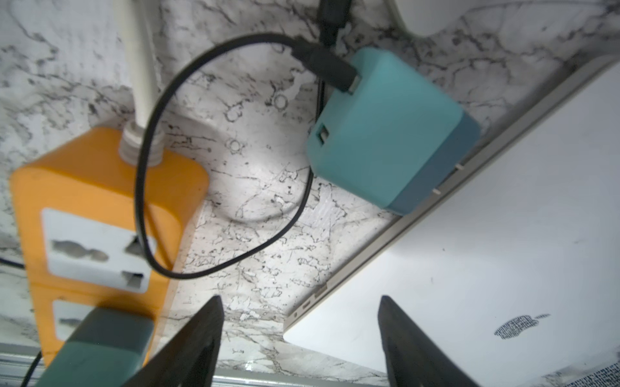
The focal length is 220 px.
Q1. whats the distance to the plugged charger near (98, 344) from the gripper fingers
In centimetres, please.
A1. 7.9 cm.

